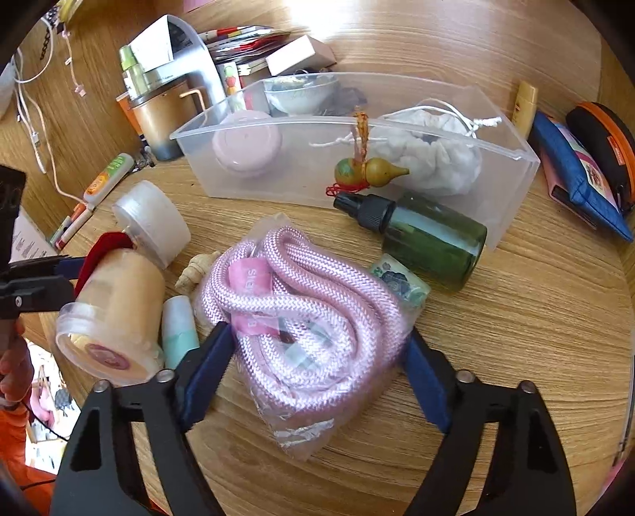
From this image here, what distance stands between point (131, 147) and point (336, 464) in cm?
55.2

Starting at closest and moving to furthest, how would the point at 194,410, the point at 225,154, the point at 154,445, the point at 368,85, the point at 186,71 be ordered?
1. the point at 154,445
2. the point at 194,410
3. the point at 225,154
4. the point at 368,85
5. the point at 186,71

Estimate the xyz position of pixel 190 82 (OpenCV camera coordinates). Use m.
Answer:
(-0.182, -0.269, 0.255)

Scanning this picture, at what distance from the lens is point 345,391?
8.2 centimetres

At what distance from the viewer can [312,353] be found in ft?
0.302

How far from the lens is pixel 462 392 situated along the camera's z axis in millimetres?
61

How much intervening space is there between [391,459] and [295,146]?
0.181 metres

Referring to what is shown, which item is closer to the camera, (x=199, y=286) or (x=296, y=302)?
(x=296, y=302)

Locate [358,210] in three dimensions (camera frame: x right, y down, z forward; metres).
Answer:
(0.027, -0.032, 0.145)

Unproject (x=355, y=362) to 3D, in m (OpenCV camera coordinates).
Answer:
(0.016, 0.037, 0.088)

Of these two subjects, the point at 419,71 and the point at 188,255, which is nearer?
the point at 188,255

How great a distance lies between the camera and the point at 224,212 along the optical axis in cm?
20.1

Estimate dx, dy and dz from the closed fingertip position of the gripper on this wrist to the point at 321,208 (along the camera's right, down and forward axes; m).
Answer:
(0.005, -0.080, 0.057)

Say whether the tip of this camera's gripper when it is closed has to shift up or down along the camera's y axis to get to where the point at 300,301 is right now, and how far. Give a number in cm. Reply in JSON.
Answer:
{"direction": "up", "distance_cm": 2.1}

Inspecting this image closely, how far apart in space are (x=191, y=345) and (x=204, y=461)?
0.220ft

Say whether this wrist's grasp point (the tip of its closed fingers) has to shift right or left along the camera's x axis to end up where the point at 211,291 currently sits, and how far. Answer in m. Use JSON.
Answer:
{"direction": "left", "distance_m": 0.051}

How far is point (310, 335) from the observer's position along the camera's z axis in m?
0.096

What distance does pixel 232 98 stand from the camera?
0.208m

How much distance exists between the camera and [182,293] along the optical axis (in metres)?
0.155

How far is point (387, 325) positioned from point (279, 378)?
4.9cm

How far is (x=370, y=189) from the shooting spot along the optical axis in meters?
0.147

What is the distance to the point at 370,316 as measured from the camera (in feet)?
0.321

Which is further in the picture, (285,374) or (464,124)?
(464,124)

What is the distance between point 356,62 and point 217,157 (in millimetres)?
277

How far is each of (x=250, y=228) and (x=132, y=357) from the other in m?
0.125

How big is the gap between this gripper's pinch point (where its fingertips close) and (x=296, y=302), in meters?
0.036

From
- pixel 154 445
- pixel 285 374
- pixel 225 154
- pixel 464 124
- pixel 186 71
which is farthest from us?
pixel 186 71
